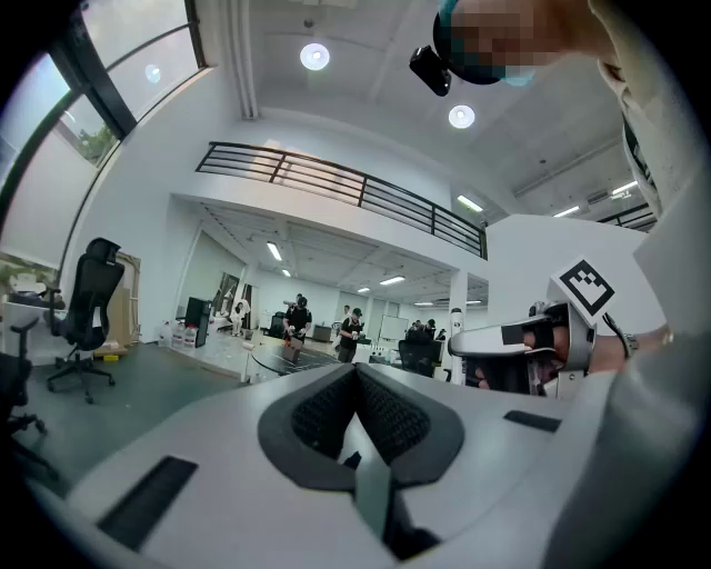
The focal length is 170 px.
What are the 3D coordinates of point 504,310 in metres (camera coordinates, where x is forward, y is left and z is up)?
(2.933, -3.259, -0.593)

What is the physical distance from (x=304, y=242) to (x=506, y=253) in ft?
15.71

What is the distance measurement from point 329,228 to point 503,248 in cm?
394.6

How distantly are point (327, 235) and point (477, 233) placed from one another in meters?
3.94

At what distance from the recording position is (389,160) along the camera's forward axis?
3413 mm

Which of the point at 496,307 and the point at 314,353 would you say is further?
the point at 496,307

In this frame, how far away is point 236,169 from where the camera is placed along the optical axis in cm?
232.5

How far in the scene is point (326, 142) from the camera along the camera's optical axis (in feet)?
9.91

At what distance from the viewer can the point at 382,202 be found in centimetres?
310.5

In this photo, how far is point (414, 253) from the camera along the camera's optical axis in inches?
116.09

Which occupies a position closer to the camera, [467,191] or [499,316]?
[499,316]

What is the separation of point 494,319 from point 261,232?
19.314 ft

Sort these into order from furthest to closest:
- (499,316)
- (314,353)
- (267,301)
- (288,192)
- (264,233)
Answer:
(267,301) → (264,233) → (499,316) → (288,192) → (314,353)

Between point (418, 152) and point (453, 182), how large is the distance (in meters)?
1.38

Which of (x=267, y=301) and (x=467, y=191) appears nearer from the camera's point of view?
(x=467, y=191)

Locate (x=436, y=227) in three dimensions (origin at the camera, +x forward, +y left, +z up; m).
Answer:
(3.415, -1.783, 1.252)

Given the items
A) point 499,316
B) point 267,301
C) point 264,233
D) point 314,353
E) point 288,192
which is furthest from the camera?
point 267,301

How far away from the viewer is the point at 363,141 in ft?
10.73

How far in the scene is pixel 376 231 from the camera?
8.918 ft

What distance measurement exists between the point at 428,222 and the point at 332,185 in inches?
84.00

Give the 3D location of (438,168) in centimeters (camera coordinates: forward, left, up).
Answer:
(356.3, -212.2, 296.9)

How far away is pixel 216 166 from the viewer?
220.8 centimetres

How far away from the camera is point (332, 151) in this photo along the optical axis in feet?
9.94
